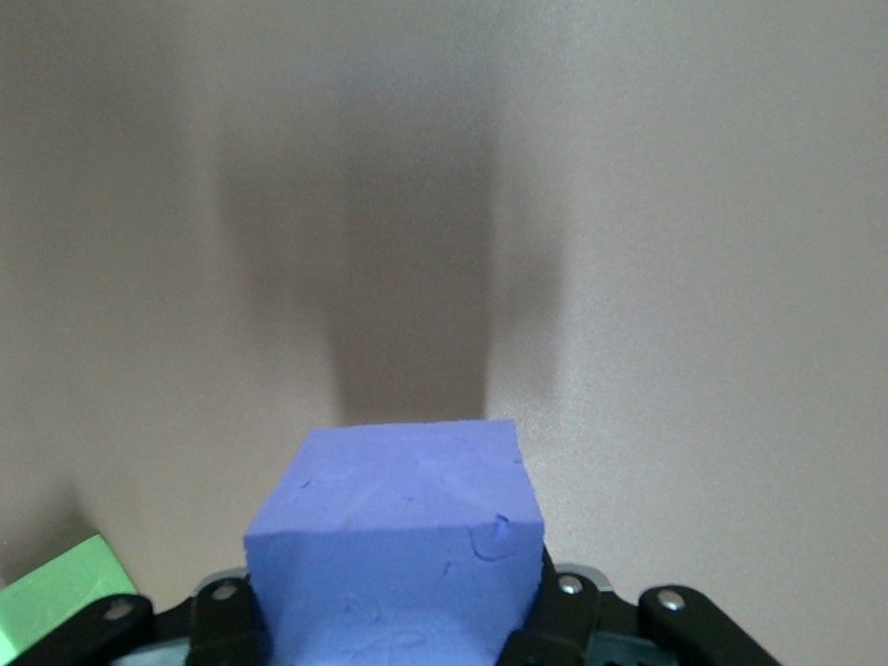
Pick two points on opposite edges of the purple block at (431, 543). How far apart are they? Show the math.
Physical size: about 6.0 cm
Endpoints: (244, 543), (541, 543)
Size in the image = 541 - 244 = 297 px
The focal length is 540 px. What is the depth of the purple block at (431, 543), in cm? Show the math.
Distance = focal length * physical size / size in the image = 540 * 6.0 / 297 = 10.9 cm
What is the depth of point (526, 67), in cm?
22.0
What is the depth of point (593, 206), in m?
0.23
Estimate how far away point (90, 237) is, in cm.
23.9
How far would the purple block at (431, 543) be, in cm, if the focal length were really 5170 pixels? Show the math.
Distance = focal length * physical size / size in the image = 5170 * 6.0 / 297 = 104.4 cm
